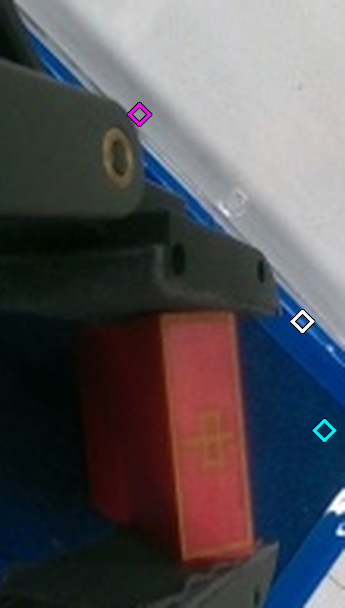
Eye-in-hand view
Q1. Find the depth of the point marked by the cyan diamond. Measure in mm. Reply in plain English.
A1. Roughly 144 mm from the viewpoint.

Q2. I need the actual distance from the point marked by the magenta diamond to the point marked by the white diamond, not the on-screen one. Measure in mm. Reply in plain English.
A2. Somewhere around 55 mm.

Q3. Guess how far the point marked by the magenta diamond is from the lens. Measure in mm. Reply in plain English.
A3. Around 149 mm.

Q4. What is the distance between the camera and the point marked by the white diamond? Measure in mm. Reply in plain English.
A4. Looks like 139 mm.

